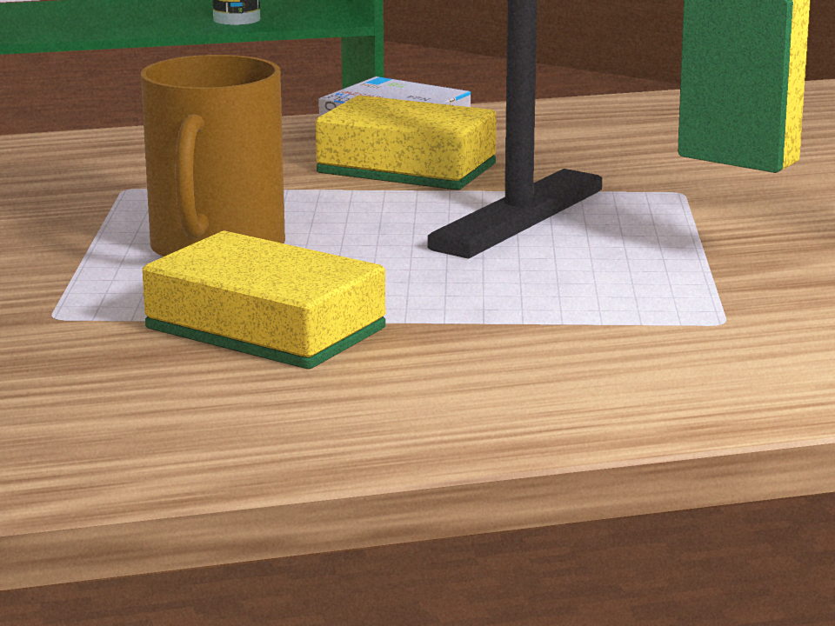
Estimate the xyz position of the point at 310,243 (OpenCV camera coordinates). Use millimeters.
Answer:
(-64, -42, 1177)

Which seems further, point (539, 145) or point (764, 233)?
point (539, 145)

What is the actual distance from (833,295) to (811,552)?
1.428m

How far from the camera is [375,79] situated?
143.7cm

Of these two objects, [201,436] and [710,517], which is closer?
[201,436]

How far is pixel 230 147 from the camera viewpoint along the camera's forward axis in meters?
1.121

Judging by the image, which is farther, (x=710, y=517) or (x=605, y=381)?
(x=710, y=517)

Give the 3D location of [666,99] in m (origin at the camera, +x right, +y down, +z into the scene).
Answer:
(0.191, -0.164, 1.491)

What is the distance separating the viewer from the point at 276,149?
1.146 metres

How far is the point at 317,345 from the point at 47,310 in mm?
174

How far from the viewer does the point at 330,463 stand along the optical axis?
891 millimetres

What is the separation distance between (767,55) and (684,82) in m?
0.054

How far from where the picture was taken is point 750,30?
1.061 m

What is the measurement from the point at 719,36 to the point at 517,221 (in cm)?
18.3

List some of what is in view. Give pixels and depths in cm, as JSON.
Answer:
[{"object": "mug", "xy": [212, 149], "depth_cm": 111.9}]

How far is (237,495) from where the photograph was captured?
862 mm

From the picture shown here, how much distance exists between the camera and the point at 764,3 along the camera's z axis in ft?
3.449

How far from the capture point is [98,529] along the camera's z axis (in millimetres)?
840
